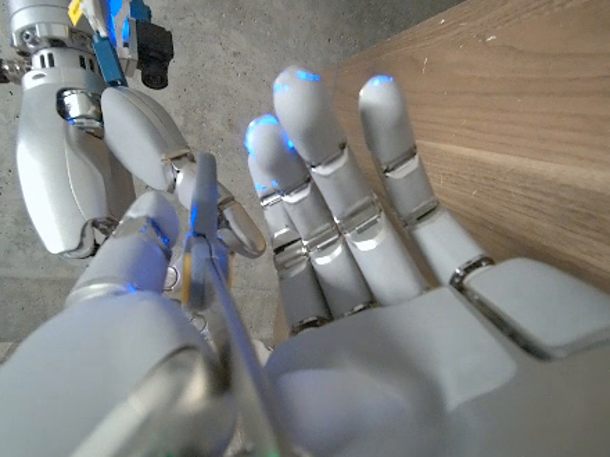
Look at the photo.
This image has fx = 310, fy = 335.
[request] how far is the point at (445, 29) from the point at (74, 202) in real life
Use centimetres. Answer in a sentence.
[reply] The segment joining the point at (74, 202) and the point at (445, 29) has a length of 31.1cm.
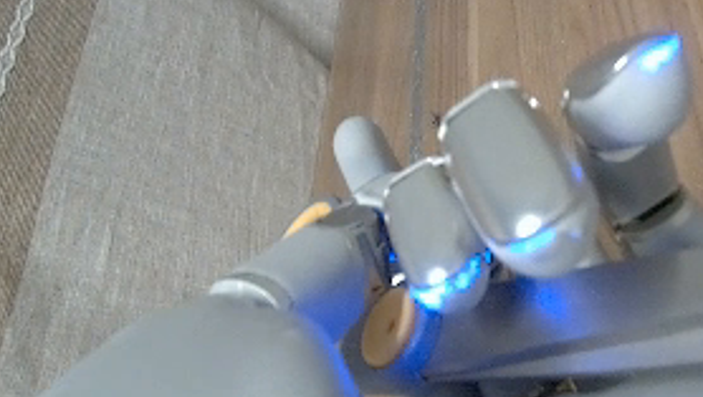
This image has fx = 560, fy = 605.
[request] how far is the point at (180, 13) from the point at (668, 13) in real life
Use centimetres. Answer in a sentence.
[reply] The segment joining the point at (668, 13) and the point at (180, 13) has a length of 62.3cm.
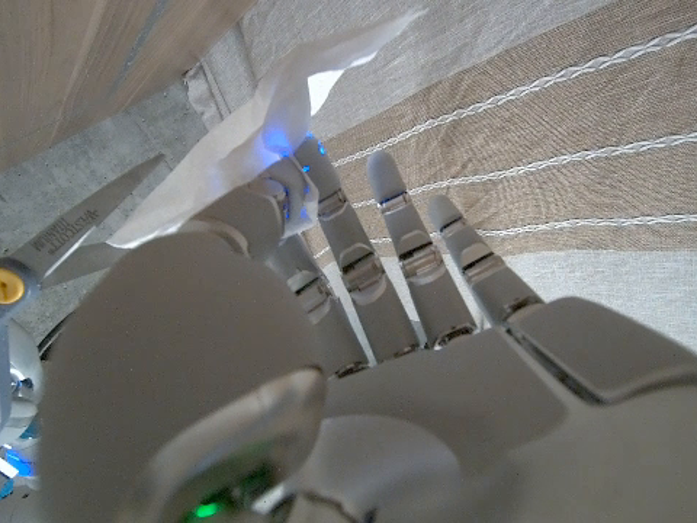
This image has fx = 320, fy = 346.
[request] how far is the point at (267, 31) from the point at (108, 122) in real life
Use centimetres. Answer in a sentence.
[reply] The segment joining the point at (108, 122) and the point at (267, 31) has a length of 47.0cm.
